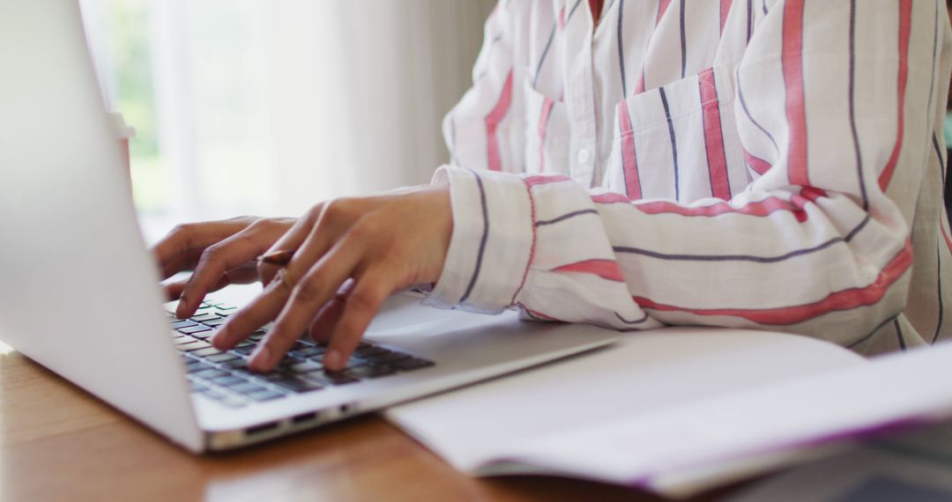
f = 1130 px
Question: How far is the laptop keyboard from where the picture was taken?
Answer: 24.6 in

